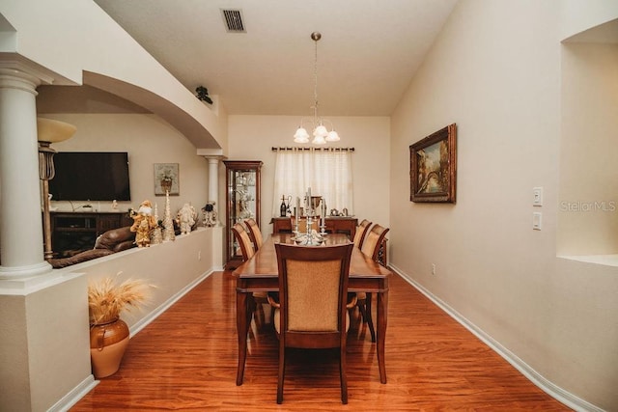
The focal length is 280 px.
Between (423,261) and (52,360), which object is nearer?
(52,360)

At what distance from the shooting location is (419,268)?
3797 millimetres

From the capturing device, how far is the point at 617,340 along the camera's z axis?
1.49 m

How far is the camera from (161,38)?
3.30 m

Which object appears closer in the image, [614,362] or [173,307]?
[614,362]

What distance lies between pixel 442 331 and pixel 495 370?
23.3 inches

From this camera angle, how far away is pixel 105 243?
8.75ft

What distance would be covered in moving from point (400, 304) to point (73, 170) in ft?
18.6

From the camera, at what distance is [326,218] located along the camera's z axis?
4.80m

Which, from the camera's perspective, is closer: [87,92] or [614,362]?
[614,362]

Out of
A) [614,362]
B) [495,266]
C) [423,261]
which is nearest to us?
[614,362]

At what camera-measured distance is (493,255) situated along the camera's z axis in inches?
91.4

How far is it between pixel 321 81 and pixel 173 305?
11.7 ft

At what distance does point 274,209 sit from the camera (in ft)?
16.7

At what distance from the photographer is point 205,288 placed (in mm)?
3803

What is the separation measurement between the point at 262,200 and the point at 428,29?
3527 mm

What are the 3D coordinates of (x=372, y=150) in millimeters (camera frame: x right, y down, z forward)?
(1174, -1040, 5246)

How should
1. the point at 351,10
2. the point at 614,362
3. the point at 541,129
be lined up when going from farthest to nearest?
the point at 351,10 → the point at 541,129 → the point at 614,362

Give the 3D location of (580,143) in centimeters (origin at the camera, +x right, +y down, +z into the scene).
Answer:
(165, -38, 172)

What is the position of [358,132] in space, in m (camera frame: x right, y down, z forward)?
(0.92, -1.36, 5.24)

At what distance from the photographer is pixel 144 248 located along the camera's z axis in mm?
2762

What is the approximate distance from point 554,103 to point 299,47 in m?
2.74

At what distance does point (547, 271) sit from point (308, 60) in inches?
134
